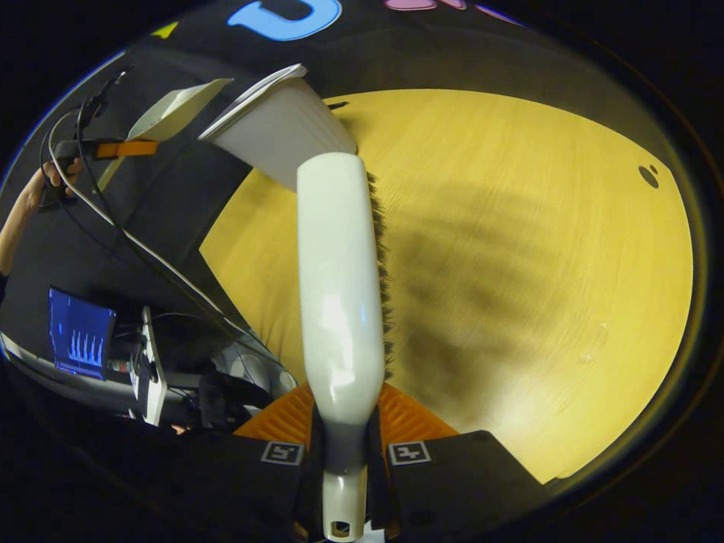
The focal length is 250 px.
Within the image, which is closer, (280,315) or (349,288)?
(349,288)

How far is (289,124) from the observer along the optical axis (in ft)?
0.924

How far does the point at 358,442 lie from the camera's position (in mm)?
90

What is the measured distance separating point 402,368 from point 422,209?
0.243 meters

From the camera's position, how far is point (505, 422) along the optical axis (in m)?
0.181

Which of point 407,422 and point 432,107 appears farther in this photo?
point 432,107

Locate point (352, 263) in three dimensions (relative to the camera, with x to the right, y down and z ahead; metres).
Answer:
(-0.004, -0.004, 0.105)

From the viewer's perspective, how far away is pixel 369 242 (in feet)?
0.363

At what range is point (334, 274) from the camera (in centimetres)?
10.3

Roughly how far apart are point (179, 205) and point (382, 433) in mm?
1086

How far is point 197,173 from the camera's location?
28.14 inches

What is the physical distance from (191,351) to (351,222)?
5.406ft

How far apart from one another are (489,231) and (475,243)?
0.026 meters

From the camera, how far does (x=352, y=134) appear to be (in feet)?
1.549

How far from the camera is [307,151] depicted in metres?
0.344

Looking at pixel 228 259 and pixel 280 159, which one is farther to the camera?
pixel 228 259

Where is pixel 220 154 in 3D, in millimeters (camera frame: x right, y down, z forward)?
(-548, -536, 729)

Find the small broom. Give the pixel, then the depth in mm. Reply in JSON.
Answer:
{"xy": [340, 286], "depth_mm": 102}
